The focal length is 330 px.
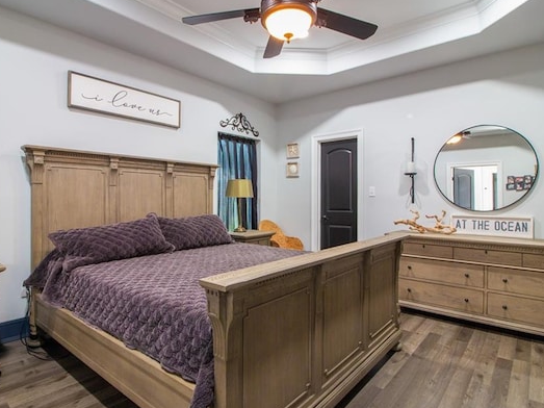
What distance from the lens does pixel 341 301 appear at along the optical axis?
1953 millimetres

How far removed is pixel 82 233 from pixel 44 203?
0.55 m

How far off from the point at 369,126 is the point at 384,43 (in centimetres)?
102

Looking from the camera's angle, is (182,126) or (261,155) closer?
(182,126)

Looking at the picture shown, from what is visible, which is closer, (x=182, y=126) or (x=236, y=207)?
(x=182, y=126)

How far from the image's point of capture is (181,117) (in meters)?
3.83

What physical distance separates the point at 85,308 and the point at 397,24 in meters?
3.70

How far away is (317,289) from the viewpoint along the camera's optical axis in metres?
1.71

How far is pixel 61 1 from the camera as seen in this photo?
2434 mm

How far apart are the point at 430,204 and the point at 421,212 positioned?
130 millimetres

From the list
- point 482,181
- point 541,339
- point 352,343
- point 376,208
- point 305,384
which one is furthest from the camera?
point 376,208

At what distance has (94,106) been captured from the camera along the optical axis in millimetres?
3026

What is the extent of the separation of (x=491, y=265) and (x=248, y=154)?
314 cm

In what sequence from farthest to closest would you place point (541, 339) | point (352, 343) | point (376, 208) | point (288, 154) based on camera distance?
point (288, 154)
point (376, 208)
point (541, 339)
point (352, 343)

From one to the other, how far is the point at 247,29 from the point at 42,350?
3.42m

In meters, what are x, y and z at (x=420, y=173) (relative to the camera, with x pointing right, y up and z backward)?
(1.71, 0.36, -3.97)

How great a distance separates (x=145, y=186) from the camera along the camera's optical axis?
3333 millimetres

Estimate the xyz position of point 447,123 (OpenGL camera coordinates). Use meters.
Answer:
(1.92, 0.89, -3.79)

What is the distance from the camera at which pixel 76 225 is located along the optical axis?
2808 millimetres

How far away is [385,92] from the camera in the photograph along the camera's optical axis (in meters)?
4.21

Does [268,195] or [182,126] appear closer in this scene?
[182,126]

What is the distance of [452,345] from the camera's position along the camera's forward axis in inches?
111

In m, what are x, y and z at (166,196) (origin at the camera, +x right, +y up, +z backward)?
(-1.14, 0.09, -3.53)
